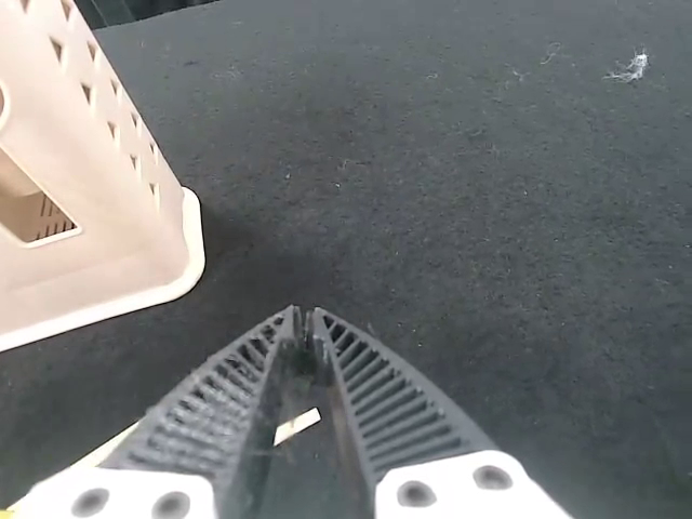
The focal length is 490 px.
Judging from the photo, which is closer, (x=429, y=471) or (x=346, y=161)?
(x=429, y=471)

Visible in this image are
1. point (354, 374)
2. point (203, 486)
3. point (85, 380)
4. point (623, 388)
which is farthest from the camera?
point (85, 380)

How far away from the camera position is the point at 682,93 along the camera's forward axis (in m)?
0.24

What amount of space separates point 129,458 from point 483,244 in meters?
0.16

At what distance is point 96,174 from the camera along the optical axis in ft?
0.56

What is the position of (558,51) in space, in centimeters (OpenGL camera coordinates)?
(11.9, 11.0, -26.9)

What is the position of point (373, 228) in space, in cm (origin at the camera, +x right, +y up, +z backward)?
(1.6, 1.1, -22.6)

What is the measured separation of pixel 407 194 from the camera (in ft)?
0.77

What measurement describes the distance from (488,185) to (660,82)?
0.10m

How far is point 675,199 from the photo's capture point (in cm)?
20.5

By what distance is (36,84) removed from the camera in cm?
14.3

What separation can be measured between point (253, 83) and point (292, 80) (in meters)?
0.03

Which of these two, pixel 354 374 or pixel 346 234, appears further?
pixel 346 234

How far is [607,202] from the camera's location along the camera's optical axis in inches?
8.28

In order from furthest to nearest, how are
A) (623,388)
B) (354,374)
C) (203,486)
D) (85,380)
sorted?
(85,380) → (623,388) → (354,374) → (203,486)

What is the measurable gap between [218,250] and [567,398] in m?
0.16

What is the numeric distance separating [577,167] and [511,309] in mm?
80

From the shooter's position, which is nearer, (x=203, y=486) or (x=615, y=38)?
(x=203, y=486)

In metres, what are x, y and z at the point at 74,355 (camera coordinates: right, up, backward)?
(-0.118, -0.045, -0.219)

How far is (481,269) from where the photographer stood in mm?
204

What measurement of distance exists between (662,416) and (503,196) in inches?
4.14

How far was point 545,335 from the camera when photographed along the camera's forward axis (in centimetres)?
18.4

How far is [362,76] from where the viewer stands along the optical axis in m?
0.29
